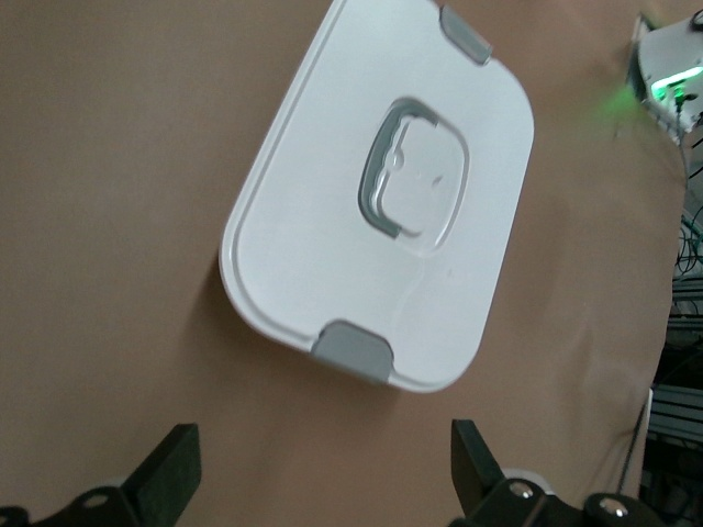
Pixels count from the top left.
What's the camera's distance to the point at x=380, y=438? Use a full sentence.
Along the camera's viewing axis, the point at x=380, y=438 is 49.6 cm out.
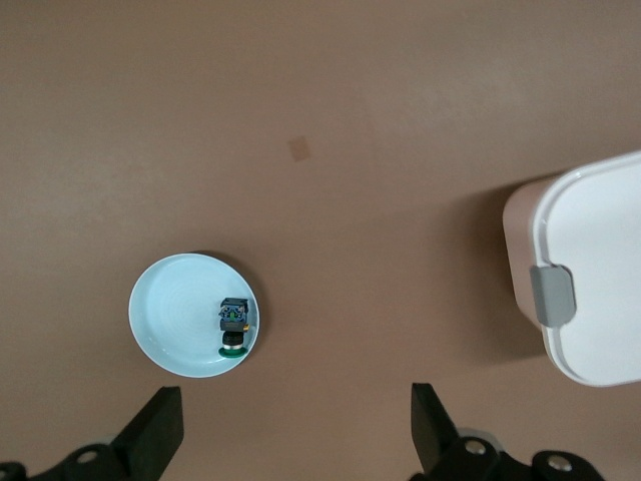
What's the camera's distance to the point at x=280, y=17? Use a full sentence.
Along the camera's viewing axis, the point at x=280, y=17 is 48.7 cm out.
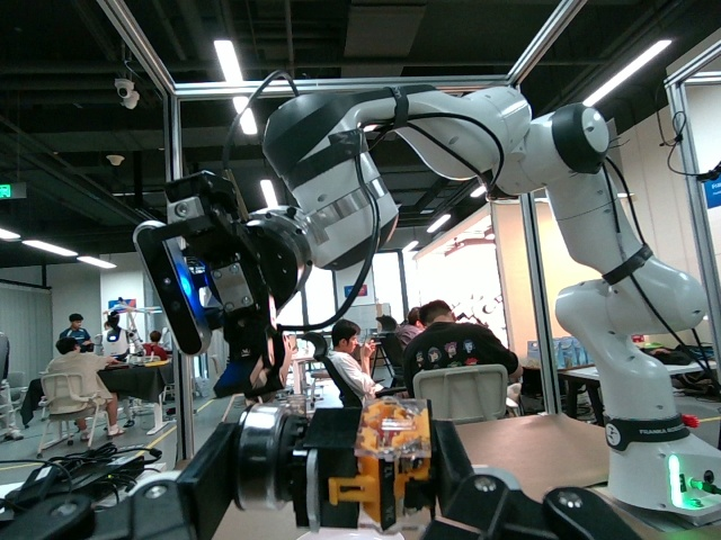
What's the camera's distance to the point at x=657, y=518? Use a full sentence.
Along the camera's viewing axis, the point at x=657, y=518 is 66.6 cm out.
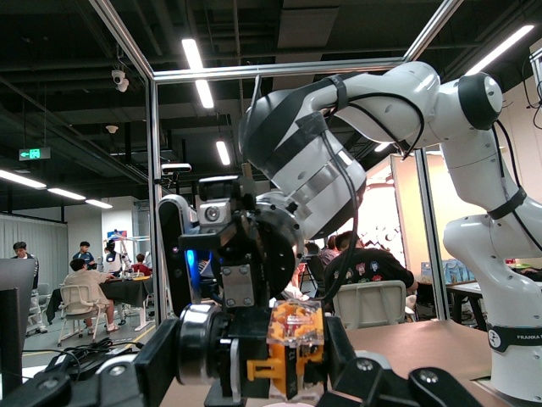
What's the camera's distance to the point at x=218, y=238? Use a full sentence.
Along the camera's viewing axis, the point at x=218, y=238 is 21.5 cm out.
